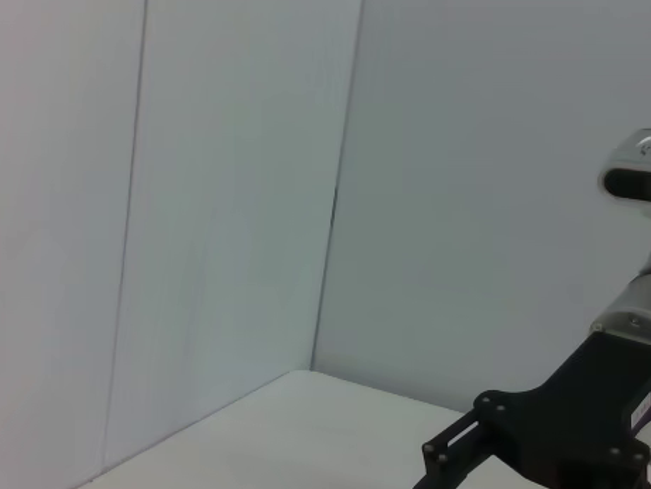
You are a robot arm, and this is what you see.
Q: Which one is farther, camera-wise: the point at [246, 44] or the point at [74, 157]? Reply in plain English.
A: the point at [246, 44]
Q: How far into the scene is the point at [610, 3], counting from the camera? In inches, please. Reply in plain English.
A: 34.2 in.
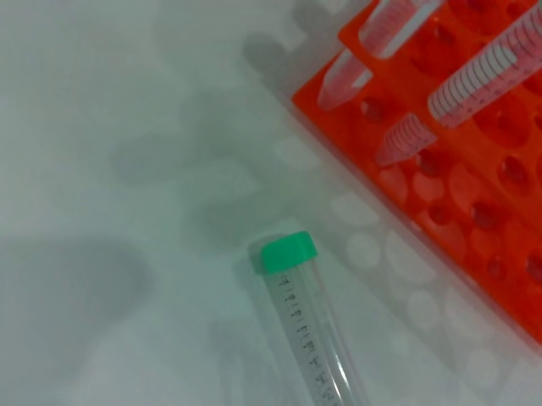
Q: Which one is farther, camera-wise: the point at [375, 39] or the point at [278, 14]? Reply in plain English.
A: the point at [278, 14]
Q: How far into the scene is the point at [373, 98], counting from the camera? In inches, please. Reply in plain English.
A: 9.6 in.
